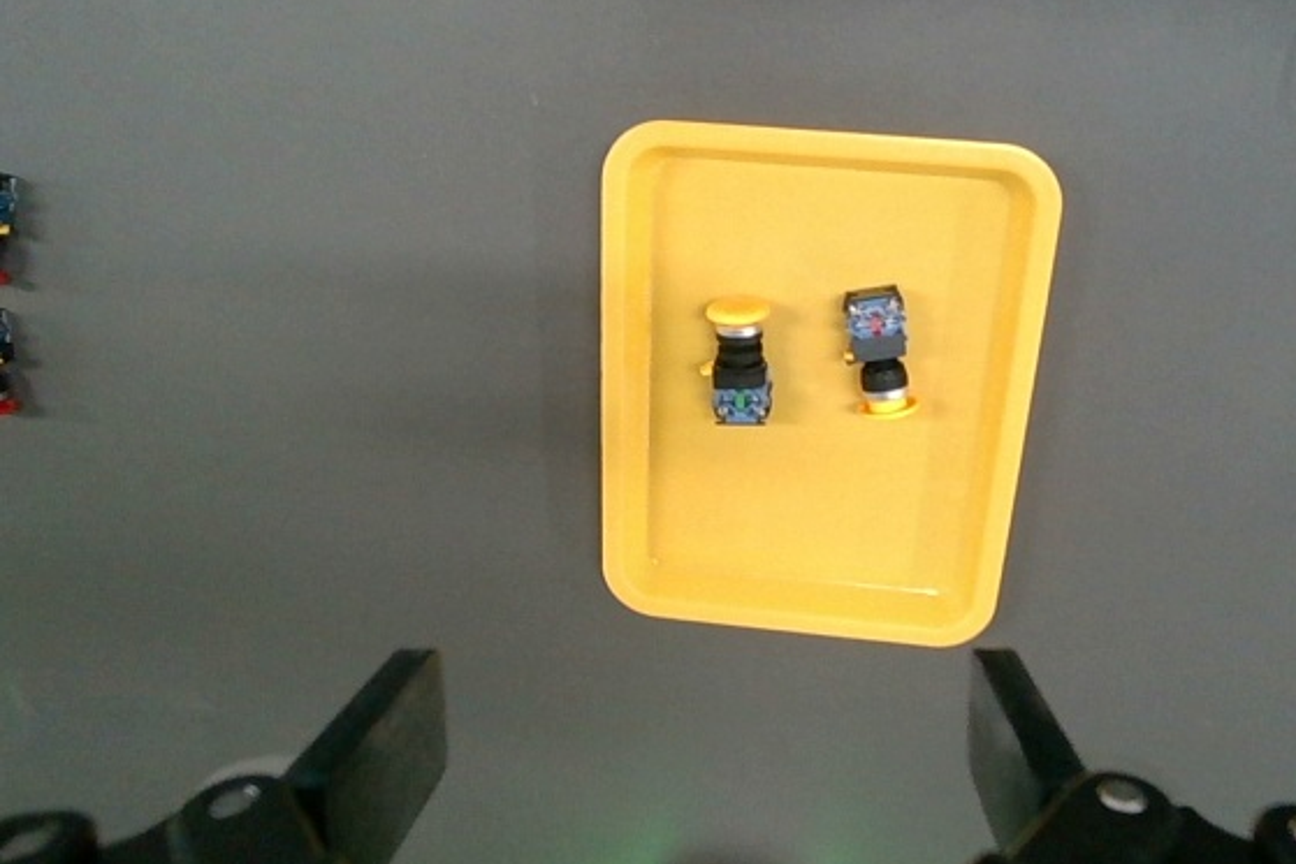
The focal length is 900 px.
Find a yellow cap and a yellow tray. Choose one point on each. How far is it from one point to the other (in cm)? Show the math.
Yellow cap: at (733, 309), depth: about 55.0 cm
Yellow tray: at (826, 522), depth: about 61.6 cm
Difference across the image: about 15.5 cm
Depth difference = 61.6 - 55.0 = 6.6 cm
Straight-line distance = sqrt(difference across the image^2 + depth difference^2) = sqrt(15.5^2 + 6.6^2) = 16.8 cm
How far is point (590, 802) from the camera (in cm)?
72.0
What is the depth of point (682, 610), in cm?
62.3
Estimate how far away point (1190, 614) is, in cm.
61.0
